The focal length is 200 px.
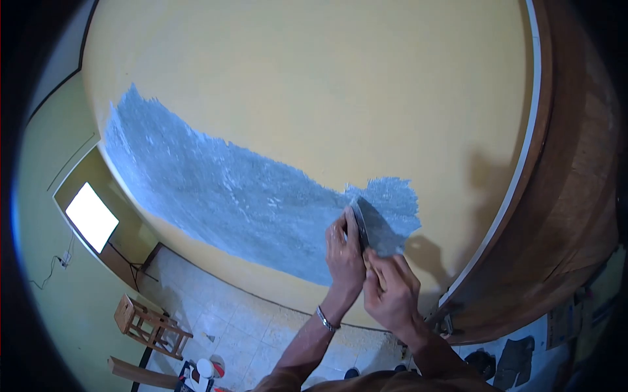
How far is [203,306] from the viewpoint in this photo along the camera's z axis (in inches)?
67.62

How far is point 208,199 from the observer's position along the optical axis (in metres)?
0.619

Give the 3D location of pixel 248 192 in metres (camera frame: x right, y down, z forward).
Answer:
(-0.204, -0.013, 0.506)

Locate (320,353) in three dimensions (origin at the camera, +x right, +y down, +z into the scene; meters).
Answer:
(-0.010, 0.315, 0.315)

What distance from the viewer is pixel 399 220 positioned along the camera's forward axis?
0.396 m

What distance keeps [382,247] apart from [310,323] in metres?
0.252

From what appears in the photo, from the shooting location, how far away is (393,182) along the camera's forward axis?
0.340m

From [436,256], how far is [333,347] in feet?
4.139

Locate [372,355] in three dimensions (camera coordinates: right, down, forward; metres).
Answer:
(0.357, 1.188, 1.136)

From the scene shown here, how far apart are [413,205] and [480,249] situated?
158 millimetres

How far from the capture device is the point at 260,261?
33.12 inches

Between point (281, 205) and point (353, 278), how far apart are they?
10.20 inches

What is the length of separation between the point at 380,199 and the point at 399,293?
190 mm

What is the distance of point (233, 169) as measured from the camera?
457mm

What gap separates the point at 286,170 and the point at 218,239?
0.674 m

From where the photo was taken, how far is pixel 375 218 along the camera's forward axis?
0.418 meters

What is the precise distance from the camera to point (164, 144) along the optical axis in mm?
495

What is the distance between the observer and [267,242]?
0.675m
